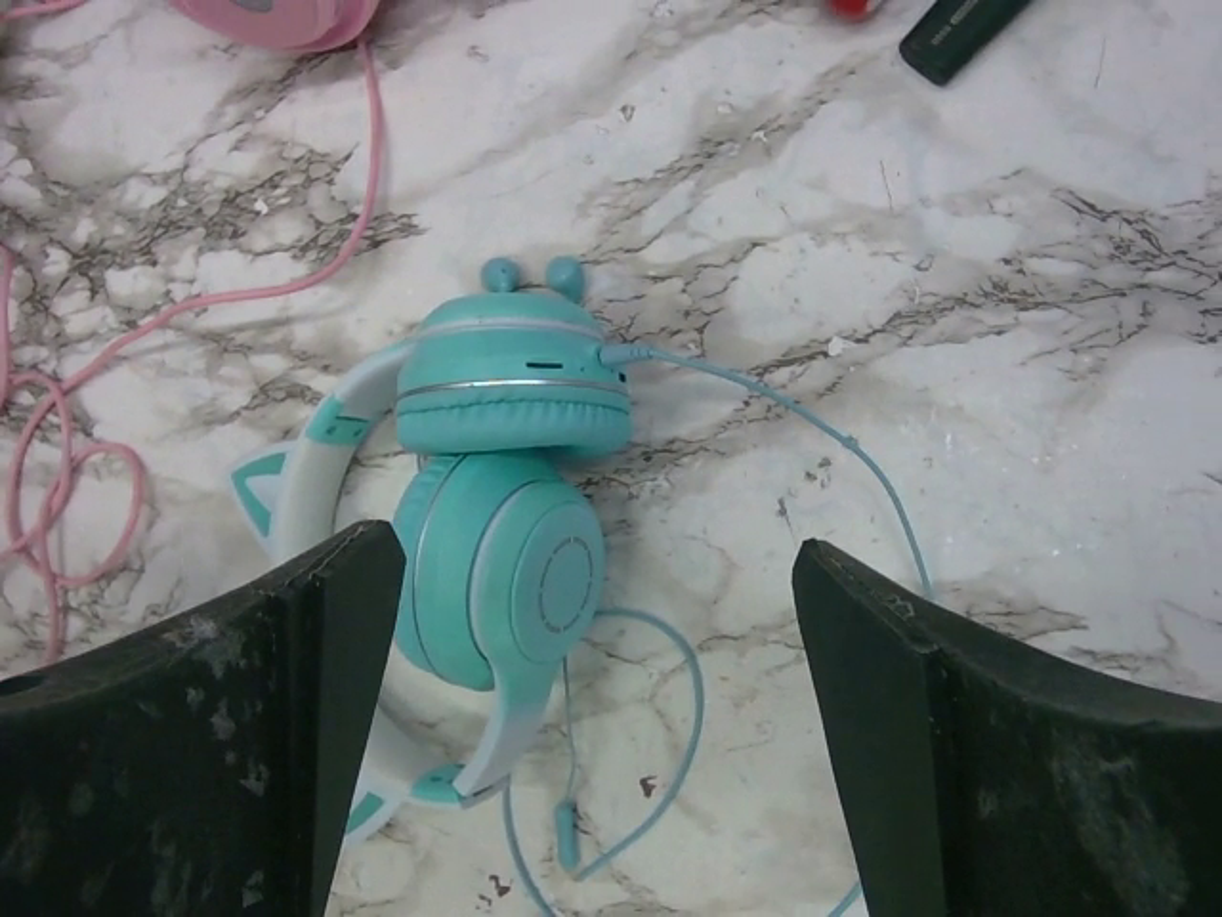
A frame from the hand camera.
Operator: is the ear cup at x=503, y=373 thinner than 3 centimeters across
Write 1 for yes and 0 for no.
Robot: 0
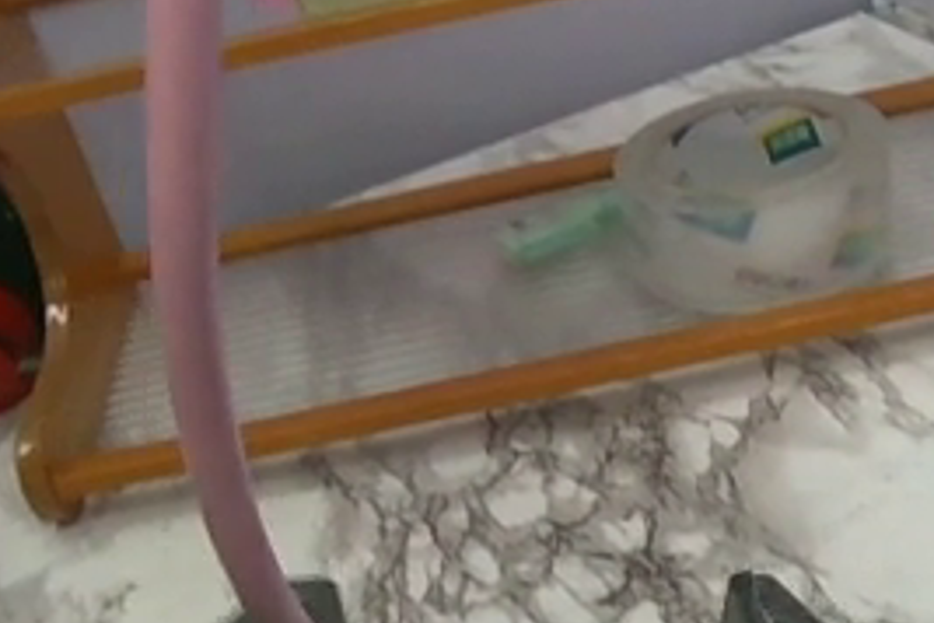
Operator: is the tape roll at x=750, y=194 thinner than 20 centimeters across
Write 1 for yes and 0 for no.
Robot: 1
